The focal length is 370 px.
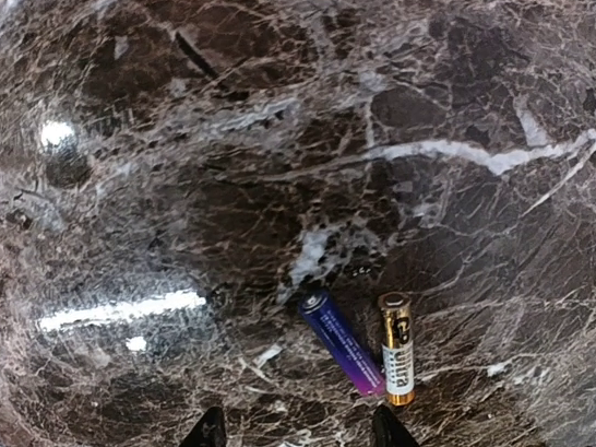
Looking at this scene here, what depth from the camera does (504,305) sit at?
0.395 feet

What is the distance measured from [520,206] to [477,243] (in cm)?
2.0

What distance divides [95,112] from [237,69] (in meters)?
0.04

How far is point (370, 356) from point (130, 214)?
0.09 meters

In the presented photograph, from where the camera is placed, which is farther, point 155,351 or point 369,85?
point 155,351

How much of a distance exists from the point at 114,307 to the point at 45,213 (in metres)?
0.04

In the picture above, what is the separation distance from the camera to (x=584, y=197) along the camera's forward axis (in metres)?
0.11

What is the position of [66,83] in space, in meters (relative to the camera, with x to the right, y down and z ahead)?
(-0.065, -0.040, 0.087)

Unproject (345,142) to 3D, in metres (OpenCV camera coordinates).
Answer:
(0.013, -0.022, 0.099)

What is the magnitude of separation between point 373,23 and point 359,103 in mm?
23

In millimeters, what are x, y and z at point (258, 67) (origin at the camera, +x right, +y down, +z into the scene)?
(-10, -40, 91)

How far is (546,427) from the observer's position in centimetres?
15.1

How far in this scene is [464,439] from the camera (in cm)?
14.4

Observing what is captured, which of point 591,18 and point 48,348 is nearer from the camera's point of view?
point 591,18

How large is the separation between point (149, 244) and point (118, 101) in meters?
0.04

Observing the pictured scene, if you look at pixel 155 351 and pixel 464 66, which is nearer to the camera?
pixel 464 66

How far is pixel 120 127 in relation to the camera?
3.64 inches

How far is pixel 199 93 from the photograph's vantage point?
0.09 metres

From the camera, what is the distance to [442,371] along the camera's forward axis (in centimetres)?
12.8

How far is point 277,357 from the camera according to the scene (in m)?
0.12

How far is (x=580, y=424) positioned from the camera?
6.16 inches
